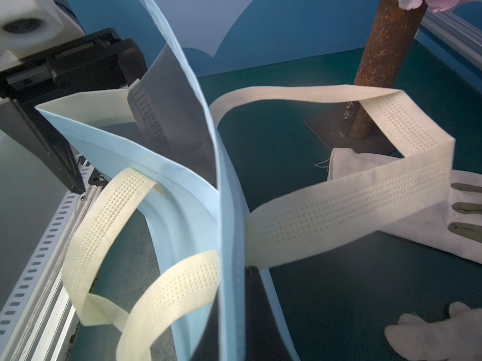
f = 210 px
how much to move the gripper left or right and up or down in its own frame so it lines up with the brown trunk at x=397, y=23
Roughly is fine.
Right by 20 centimetres / up by 11 centimetres.
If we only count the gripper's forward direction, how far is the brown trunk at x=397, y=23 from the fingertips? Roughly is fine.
About 24 centimetres.
